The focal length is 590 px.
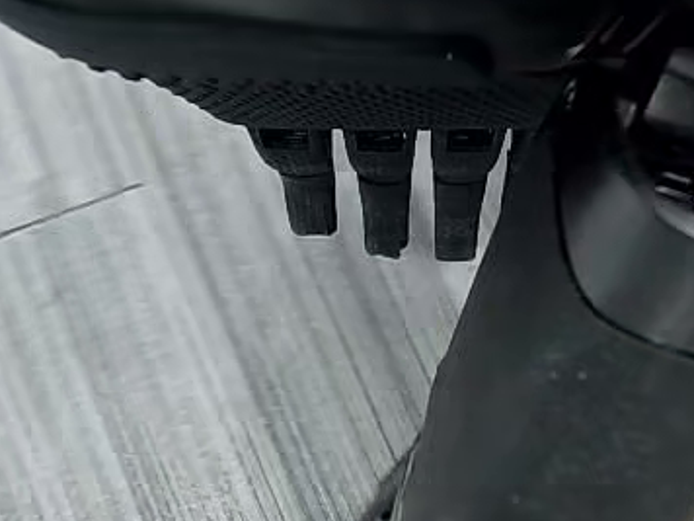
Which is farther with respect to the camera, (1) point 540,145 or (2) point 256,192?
(2) point 256,192

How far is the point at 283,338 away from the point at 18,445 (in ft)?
0.811

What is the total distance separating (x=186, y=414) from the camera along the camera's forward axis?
0.594 m

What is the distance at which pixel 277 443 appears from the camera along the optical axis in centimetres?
59.2

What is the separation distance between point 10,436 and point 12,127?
297 millimetres

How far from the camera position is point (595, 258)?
0.188 ft

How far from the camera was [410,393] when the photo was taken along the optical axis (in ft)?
1.937

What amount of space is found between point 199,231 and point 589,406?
584 mm

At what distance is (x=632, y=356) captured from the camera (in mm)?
60

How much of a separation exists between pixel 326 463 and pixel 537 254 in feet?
1.842

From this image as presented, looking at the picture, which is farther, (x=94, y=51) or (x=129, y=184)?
(x=129, y=184)

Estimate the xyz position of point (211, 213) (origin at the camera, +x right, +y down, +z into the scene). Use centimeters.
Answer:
(-13.5, -4.9, 62.4)

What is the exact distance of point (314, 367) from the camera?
601 mm

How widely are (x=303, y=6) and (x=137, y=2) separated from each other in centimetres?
1.7

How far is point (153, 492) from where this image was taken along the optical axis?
58.4cm

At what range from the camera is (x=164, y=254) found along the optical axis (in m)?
0.619

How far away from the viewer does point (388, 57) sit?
0.218 ft

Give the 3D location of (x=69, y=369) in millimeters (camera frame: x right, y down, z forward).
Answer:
(-253, 99, 602)

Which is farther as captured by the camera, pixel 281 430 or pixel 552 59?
pixel 281 430

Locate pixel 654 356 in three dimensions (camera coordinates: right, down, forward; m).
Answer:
(0.032, 0.010, 0.058)

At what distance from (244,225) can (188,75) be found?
0.549m
